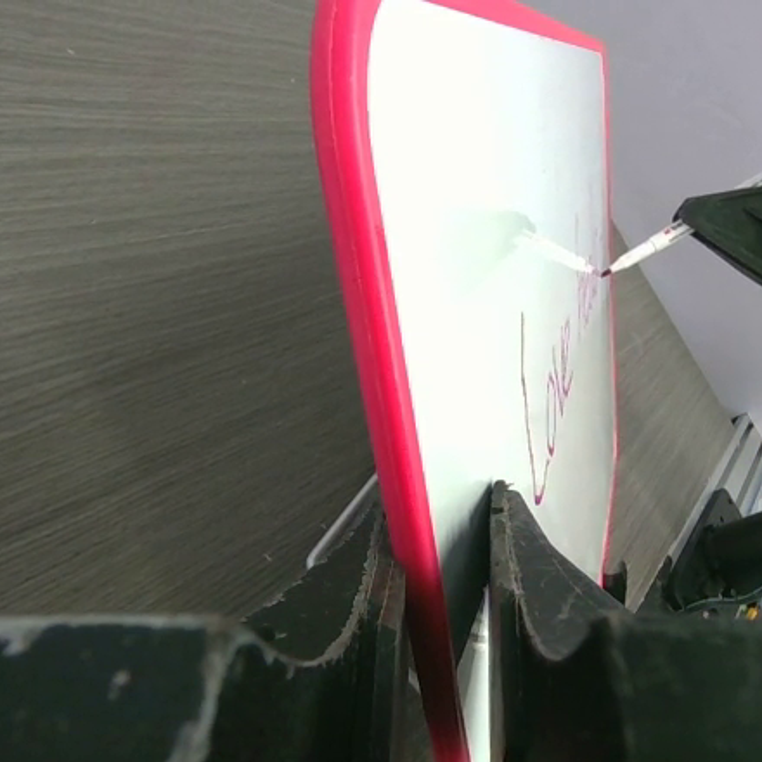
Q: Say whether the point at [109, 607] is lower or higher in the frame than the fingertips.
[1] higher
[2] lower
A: 2
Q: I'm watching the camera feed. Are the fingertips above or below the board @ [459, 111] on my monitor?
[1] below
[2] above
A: 1
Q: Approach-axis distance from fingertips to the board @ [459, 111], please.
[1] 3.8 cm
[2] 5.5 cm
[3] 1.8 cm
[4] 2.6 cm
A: 1
